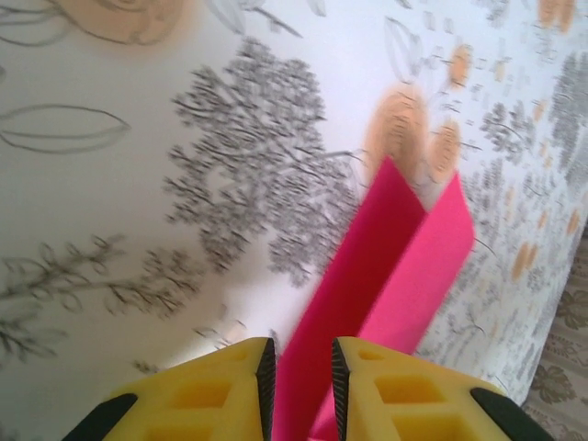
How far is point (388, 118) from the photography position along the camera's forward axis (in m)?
0.13

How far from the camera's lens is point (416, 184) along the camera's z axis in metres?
0.16

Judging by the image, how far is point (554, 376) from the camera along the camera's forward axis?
1.999 feet

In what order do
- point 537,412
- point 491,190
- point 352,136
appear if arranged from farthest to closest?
point 537,412 > point 491,190 > point 352,136

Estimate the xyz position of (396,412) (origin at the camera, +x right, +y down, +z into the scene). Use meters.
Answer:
(0.016, 0.031, 0.058)

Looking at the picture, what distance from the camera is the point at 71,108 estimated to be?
0.06 m

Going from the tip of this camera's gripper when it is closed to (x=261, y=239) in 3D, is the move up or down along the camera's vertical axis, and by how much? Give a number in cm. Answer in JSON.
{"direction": "up", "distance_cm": 2.9}

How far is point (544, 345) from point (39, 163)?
0.78m

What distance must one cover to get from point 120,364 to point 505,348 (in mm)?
415

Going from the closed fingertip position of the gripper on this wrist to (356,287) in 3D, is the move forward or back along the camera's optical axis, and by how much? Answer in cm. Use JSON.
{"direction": "forward", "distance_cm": 4.4}

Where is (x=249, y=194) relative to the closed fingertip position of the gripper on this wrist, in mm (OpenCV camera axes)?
(-15, -42, 3)

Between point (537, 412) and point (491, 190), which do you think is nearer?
point (491, 190)

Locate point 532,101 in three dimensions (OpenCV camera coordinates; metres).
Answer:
(0.158, -0.080, 0.238)

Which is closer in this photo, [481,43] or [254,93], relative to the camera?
[254,93]

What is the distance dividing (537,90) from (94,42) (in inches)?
10.67

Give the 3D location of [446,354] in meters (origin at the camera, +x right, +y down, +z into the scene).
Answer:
(0.103, 0.092, 0.247)

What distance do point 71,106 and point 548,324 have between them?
2.246ft

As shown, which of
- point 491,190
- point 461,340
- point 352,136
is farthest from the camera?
point 461,340

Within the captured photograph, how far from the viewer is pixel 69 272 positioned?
71 millimetres

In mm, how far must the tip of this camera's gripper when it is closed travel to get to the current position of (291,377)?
38

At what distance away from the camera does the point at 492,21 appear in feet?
0.55

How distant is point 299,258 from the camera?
11.7 centimetres

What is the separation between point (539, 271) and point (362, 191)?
1.244 ft

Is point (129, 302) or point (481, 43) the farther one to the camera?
point (481, 43)

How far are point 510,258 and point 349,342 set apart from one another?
0.903ft

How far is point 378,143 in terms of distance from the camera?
5.15 inches

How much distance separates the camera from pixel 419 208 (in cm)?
15.8
